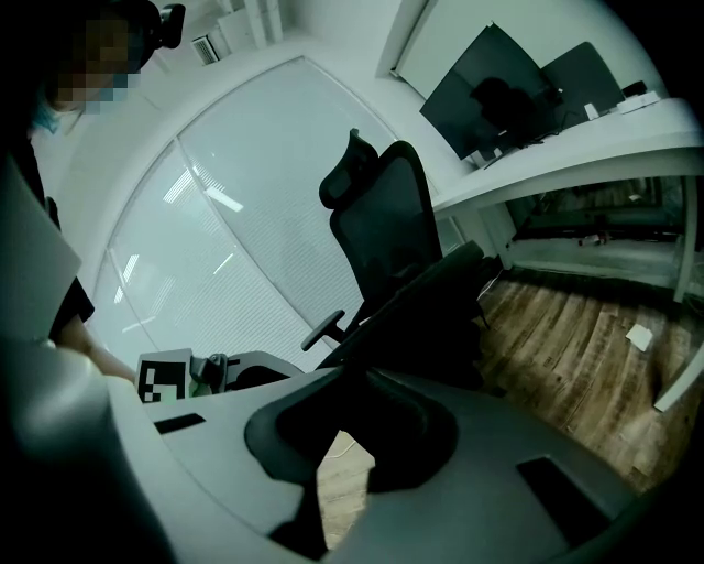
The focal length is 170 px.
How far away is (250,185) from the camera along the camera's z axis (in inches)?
32.66

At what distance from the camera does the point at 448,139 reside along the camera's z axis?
0.700 meters

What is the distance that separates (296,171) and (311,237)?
0.421 m

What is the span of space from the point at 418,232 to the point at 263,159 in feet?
3.377

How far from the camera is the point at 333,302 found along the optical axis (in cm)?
99.0

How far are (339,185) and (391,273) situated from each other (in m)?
0.428

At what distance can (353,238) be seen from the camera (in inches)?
28.55

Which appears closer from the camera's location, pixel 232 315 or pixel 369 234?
pixel 369 234

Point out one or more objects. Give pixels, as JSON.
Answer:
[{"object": "bag", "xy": [430, 292]}]

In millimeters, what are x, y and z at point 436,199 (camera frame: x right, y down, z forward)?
(432, -437, 783)

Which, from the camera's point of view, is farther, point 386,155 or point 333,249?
point 333,249

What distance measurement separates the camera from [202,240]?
820 millimetres

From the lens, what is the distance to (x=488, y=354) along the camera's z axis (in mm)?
718

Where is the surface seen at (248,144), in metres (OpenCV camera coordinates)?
(-0.683, -0.883, 0.782)

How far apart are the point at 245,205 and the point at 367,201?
0.762 m

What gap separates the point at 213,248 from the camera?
840 mm

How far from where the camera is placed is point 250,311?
3.020 ft

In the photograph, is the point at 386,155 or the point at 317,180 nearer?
the point at 386,155
